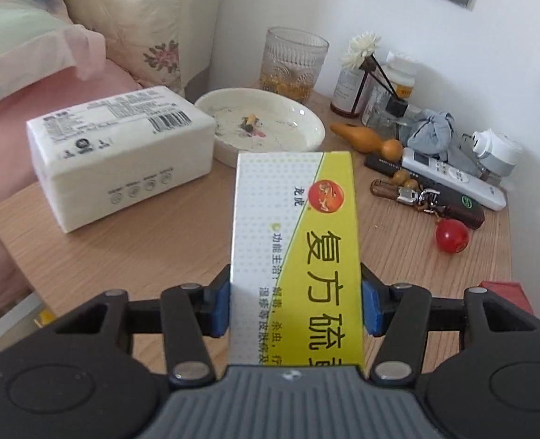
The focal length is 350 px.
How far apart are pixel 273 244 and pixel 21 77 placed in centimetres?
36.5

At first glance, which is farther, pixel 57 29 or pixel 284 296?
pixel 57 29

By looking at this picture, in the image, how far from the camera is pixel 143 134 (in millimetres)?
218

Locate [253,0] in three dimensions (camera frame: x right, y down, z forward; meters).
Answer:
(-0.030, -0.331, 0.449)

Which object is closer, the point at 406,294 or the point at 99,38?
the point at 406,294

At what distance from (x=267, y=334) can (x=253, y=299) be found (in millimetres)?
12

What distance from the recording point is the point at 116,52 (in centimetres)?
45.7

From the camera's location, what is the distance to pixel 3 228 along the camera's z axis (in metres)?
0.20

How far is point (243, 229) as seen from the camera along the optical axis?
4.62 inches

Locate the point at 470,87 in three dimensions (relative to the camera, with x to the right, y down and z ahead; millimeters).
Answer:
(261, -169, 370)

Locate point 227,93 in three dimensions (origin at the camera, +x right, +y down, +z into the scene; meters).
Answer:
(-0.048, -0.137, 0.359)

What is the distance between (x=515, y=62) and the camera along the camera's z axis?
0.32 meters

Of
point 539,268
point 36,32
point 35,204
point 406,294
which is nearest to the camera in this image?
point 406,294

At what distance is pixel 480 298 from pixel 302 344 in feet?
0.18

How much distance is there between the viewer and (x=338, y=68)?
1.455 ft

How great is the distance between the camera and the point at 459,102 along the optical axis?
15.33 inches

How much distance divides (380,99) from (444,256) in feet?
0.71

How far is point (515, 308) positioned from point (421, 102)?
0.41m

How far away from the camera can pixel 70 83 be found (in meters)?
0.38

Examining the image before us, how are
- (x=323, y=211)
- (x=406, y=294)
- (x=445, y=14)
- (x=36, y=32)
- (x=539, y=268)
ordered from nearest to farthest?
(x=406, y=294)
(x=323, y=211)
(x=36, y=32)
(x=445, y=14)
(x=539, y=268)

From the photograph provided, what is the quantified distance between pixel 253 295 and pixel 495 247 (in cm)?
29.8

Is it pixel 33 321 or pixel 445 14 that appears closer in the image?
pixel 33 321

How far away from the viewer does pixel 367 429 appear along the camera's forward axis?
1.73 inches
